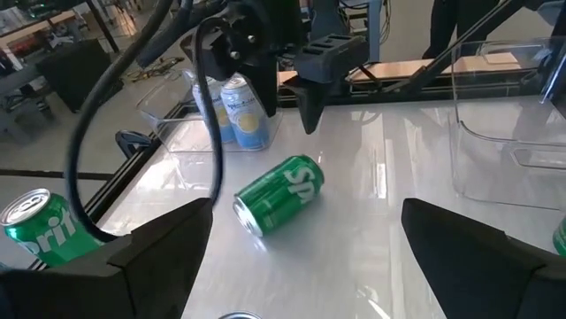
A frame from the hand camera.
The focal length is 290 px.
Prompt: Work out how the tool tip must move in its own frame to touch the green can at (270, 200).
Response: left: 2.9 cm; down: 10.7 cm; forward: 21.4 cm

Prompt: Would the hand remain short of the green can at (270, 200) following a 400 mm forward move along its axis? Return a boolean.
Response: false

